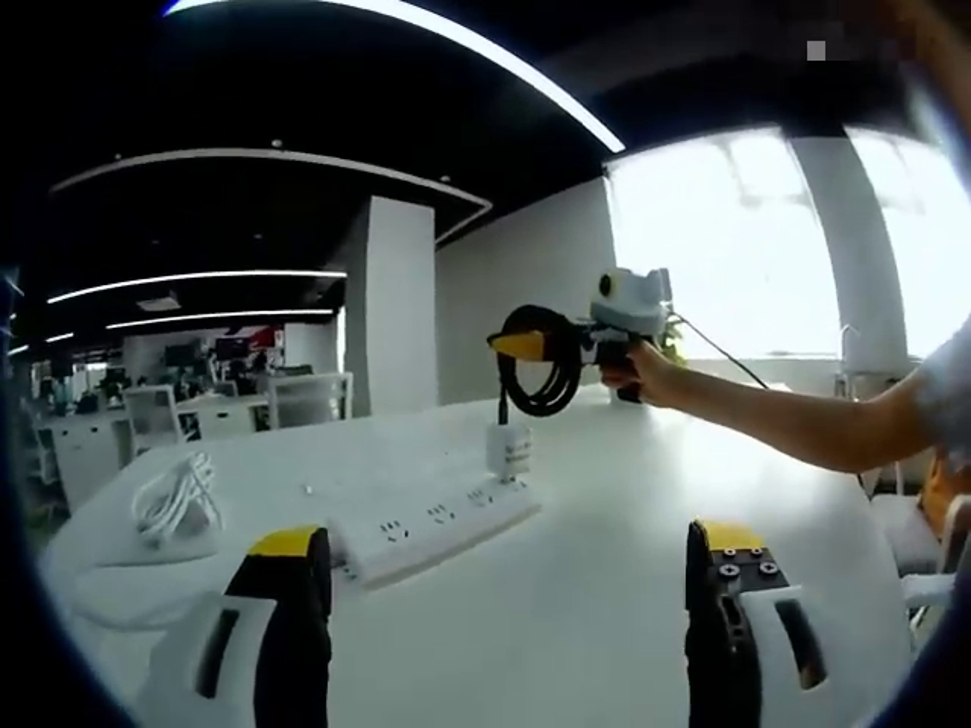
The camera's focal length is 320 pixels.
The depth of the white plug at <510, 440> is 0.295 m.
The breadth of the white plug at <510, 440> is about 0.041 m.
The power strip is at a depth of 0.207 m.
